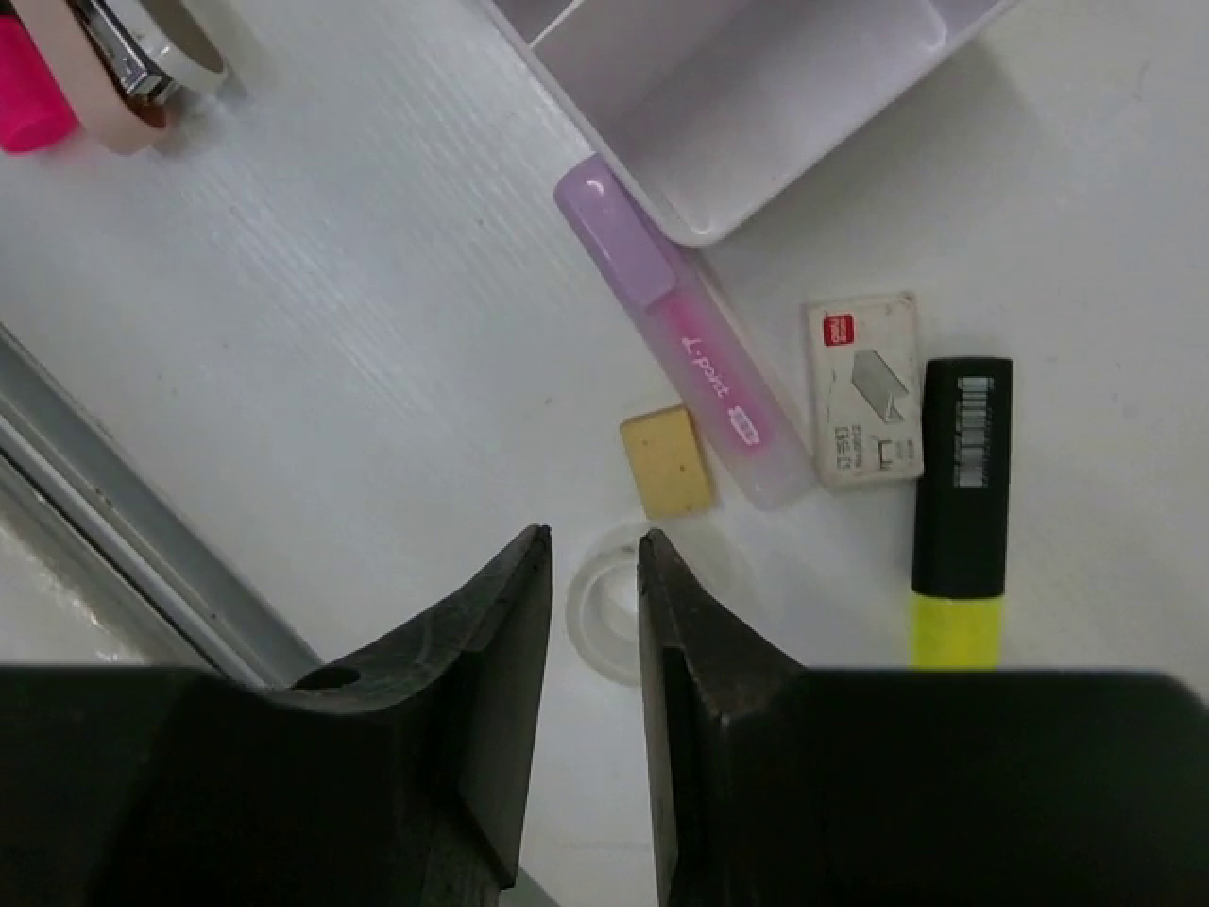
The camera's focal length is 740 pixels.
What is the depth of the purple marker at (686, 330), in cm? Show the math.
Physical size ≈ 12.3 cm
Edge pixels: (580, 165), (793, 498)
Apparent size = √((793 - 580)² + (498 - 165)²) = 395 px
Depth = focal length × physical size / apparent size = 740 × 12.3 / 395 = 23.0 cm
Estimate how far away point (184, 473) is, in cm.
26.9
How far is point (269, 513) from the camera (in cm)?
26.8
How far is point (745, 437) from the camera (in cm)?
23.3
